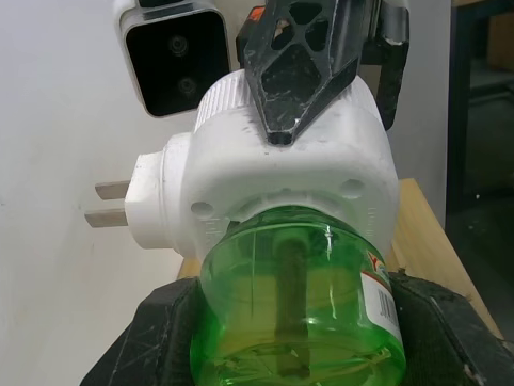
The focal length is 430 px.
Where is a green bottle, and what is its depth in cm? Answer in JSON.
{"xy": [298, 339], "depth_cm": 7.4}
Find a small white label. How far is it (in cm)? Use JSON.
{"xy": [381, 310], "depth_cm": 7.8}
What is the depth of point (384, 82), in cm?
15.2
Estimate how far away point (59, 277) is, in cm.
29.7
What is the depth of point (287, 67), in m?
0.097
